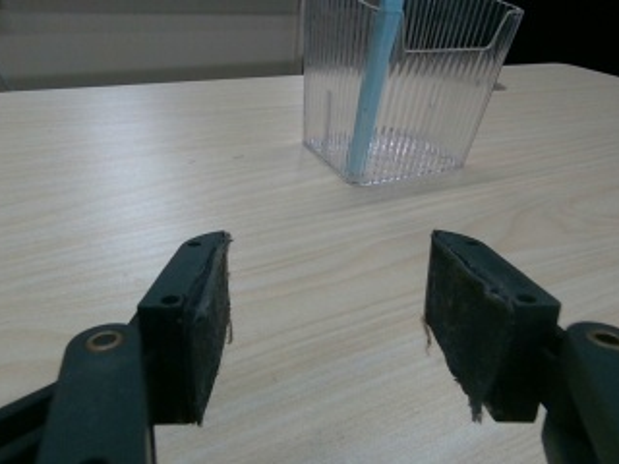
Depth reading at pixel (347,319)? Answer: 17.7 cm
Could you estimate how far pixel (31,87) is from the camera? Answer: 131.6 cm
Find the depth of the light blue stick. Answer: 23.3 cm
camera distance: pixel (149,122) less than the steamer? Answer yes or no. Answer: not found
